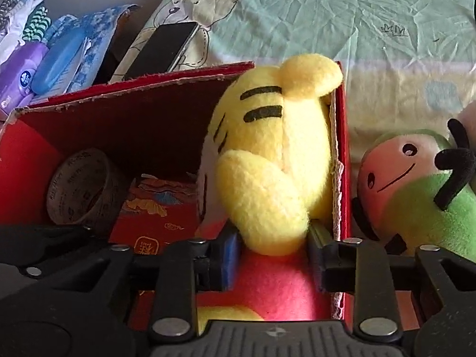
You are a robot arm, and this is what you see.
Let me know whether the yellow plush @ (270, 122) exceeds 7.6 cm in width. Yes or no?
No
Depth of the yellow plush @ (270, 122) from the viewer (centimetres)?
14.9
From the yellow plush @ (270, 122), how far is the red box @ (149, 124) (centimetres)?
14.7
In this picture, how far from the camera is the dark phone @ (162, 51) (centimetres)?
45.4
